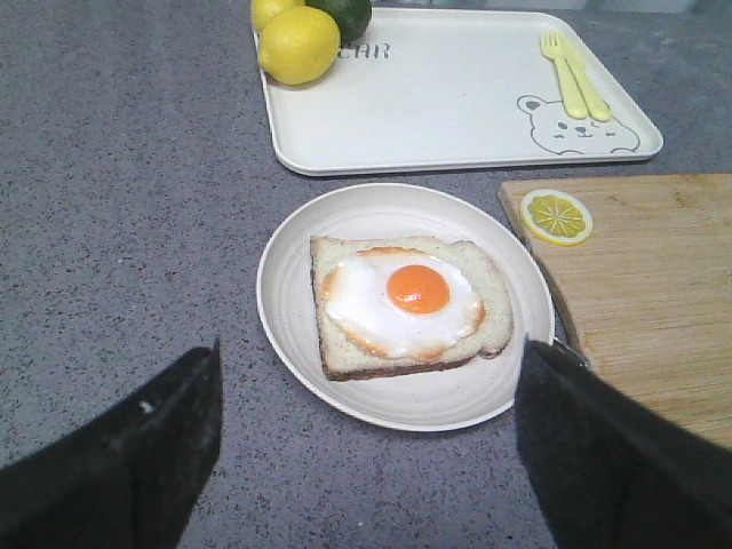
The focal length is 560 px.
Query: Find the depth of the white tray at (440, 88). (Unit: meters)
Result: 0.58 m.
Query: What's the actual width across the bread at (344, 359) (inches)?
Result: 5 in.
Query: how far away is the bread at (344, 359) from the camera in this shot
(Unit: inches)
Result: 13 in.
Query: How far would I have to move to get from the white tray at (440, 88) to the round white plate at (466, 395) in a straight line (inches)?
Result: 13 in.
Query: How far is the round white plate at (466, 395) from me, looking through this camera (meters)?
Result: 0.35 m.
